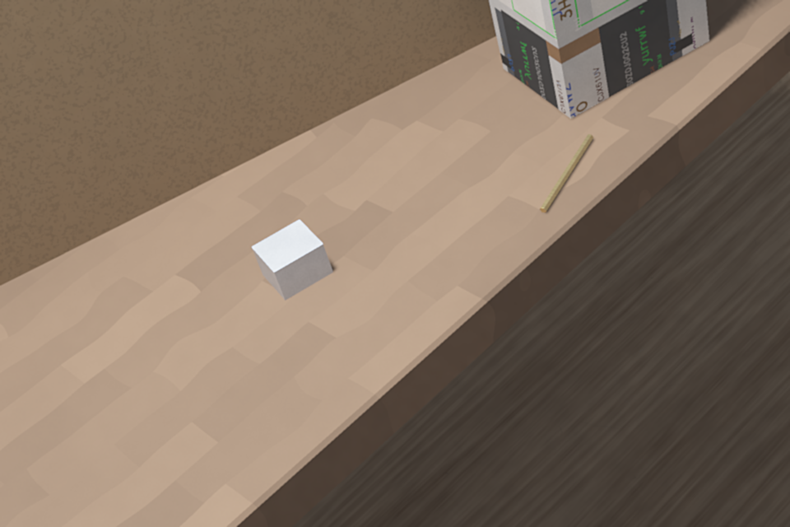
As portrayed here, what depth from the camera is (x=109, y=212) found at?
2.442 feet

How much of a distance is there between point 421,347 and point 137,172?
0.676 ft

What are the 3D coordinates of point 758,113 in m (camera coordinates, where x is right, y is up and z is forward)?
(0.448, 0.185, 1.681)

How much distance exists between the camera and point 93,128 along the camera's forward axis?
28.06 inches

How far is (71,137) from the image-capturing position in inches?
27.92

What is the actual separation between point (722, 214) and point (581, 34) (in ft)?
2.99

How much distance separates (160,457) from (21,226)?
17.6cm

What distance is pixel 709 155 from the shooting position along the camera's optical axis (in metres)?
1.65

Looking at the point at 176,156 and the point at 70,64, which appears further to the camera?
the point at 176,156

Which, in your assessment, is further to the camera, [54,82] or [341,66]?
[341,66]

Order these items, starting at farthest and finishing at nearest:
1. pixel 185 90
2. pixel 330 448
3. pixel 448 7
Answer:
1. pixel 448 7
2. pixel 185 90
3. pixel 330 448

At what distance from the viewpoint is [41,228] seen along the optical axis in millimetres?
730

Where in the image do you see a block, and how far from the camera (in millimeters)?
(292, 259), 667 millimeters

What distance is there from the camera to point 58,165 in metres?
0.71

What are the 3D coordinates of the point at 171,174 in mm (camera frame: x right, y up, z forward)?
(-123, 49, 750)

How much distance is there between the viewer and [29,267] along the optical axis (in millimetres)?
739

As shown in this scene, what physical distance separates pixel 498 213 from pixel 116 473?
22.6 cm

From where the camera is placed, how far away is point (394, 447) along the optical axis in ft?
4.67
